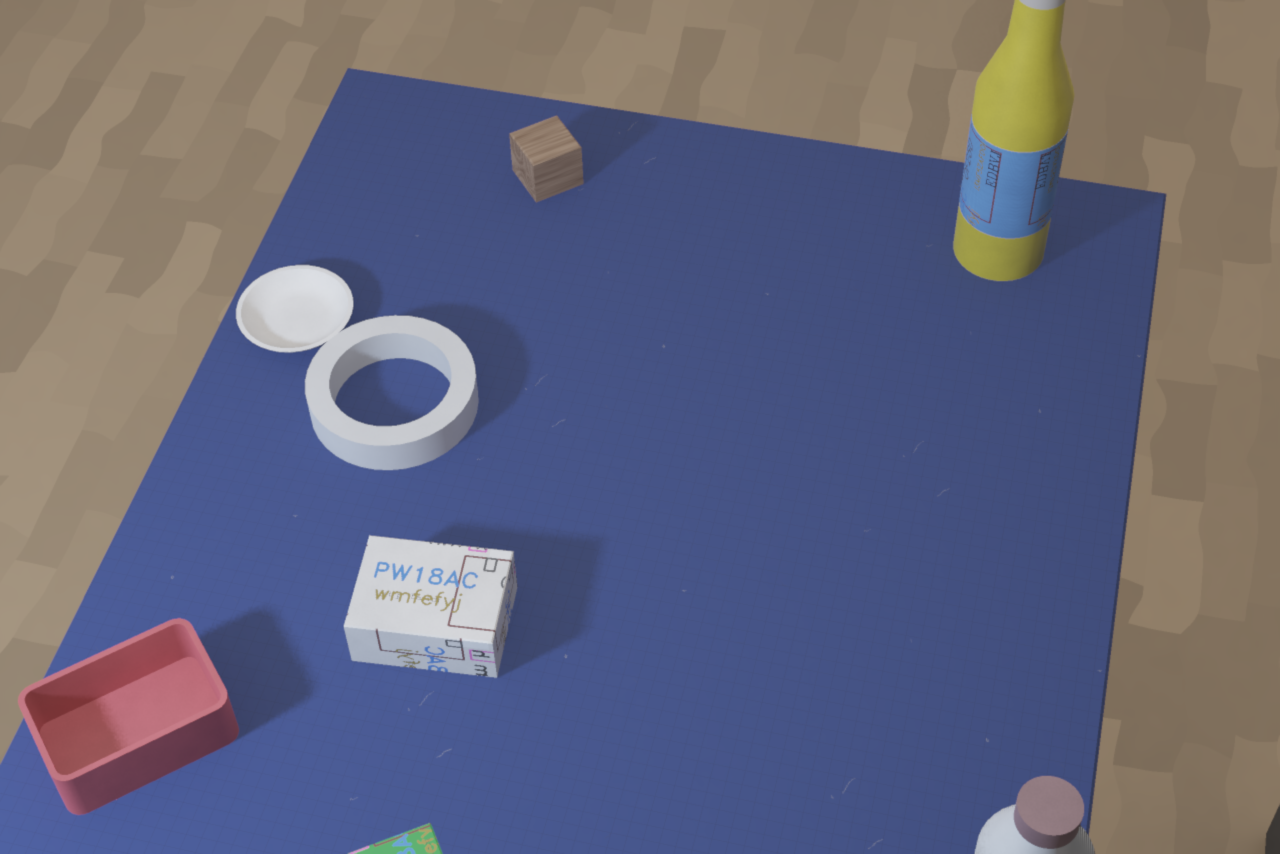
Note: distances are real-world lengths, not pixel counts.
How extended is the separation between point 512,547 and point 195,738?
218 mm

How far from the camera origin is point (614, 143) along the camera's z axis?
1434mm

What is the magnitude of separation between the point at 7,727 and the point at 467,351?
1.052 metres

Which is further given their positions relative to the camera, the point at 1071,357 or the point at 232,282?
the point at 232,282

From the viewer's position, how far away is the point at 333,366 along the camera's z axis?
4.194ft

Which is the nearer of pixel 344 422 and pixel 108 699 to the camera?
pixel 108 699

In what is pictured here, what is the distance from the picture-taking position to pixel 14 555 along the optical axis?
224.8cm

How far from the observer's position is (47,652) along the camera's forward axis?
2168mm

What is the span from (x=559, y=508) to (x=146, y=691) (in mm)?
263

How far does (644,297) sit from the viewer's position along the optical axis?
1.342 metres

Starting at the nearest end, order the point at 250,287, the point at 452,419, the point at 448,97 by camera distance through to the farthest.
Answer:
the point at 452,419 < the point at 250,287 < the point at 448,97

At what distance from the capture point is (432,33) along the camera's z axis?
109.53 inches

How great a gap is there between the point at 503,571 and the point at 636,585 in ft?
0.277

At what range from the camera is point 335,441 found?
49.26 inches

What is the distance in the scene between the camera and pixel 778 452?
4.131ft

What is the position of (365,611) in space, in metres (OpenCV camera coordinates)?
(-0.154, 0.103, 1.147)

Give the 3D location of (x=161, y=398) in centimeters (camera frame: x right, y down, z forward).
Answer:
(-55.6, -3.3, 238.5)

